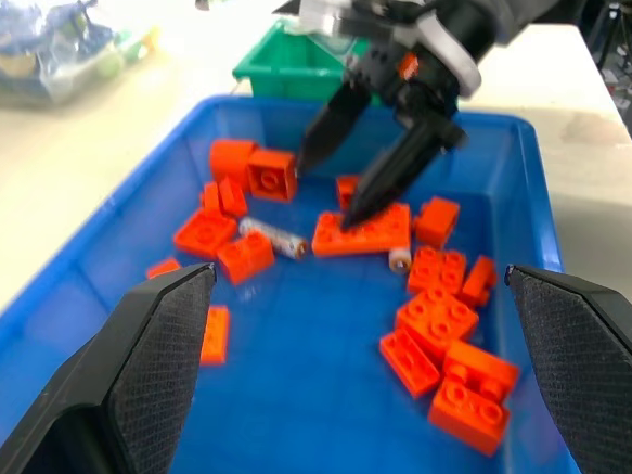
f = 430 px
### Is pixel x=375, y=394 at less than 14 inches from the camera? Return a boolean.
true

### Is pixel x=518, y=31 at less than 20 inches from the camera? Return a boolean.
true

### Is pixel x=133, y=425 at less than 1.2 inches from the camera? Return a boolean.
false

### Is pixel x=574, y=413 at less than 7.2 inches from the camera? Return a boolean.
true

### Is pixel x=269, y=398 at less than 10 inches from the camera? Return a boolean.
true

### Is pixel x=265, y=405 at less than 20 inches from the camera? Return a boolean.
true

